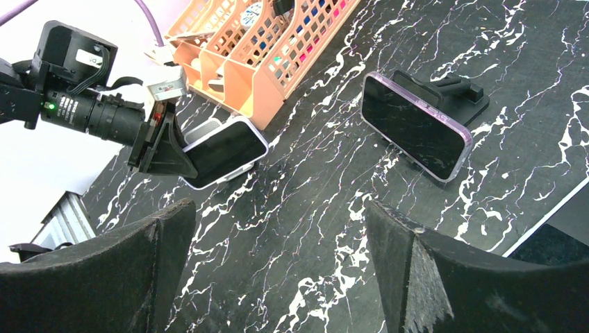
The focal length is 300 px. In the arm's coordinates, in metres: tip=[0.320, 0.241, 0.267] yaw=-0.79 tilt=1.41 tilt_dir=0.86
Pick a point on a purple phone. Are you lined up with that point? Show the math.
Purple phone: pixel (428, 135)
Spot straight below the gripper: (382, 279)
Offset right in the picture ≈ 0.084 m
Offset up in the picture ≈ 0.133 m
Picture right, in the arm's axes = (cos(yaw), sin(yaw)) = (cos(-0.79), sin(-0.79)) = (0.704, -0.710)
Picture up, in the arm's axes = (-sin(yaw), cos(yaw)) = (0.710, 0.704)
Move = offset right × picture right + offset up × picture up = 0.084 × (0.704, -0.710) + 0.133 × (0.710, 0.704) = (0.154, 0.034) m
Goal = tip + move = (0.320, 0.241) + (0.154, 0.034) = (0.474, 0.275) m
Distance to move = √(0.154² + 0.034²) = 0.158 m
Lined up (within 0.02 m)? 0.158 ≥ 0.02, so no
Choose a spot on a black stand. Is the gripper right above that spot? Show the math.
Black stand: pixel (451, 94)
Spot straight below the gripper: (382, 279)
Offset right in the picture ≈ 0.121 m
Offset up in the picture ≈ 0.195 m
Picture right, in the arm's axes = (cos(yaw), sin(yaw)) = (cos(-0.79), sin(-0.79)) = (0.704, -0.710)
Picture up, in the arm's axes = (-sin(yaw), cos(yaw)) = (0.710, 0.704)
Move = offset right × picture right + offset up × picture up = 0.121 × (0.704, -0.710) + 0.195 × (0.710, 0.704) = (0.224, 0.051) m
Goal = tip + move = (0.320, 0.241) + (0.224, 0.051) = (0.544, 0.292) m
Distance to move = √(0.224² + 0.051²) = 0.230 m
Lined up (within 0.02 m)? 0.230 ≥ 0.02, so no
